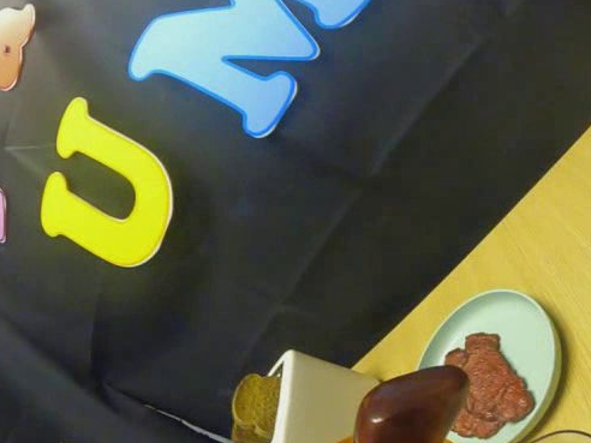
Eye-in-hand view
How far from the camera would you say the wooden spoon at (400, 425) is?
Roughly 3.0 in.
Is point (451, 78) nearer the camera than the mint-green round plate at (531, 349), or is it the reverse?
The mint-green round plate at (531, 349) is closer to the camera.
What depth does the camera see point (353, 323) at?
27.3 in, roughly.
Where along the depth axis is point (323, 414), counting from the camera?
It's roughly 16.9 in from the lens.
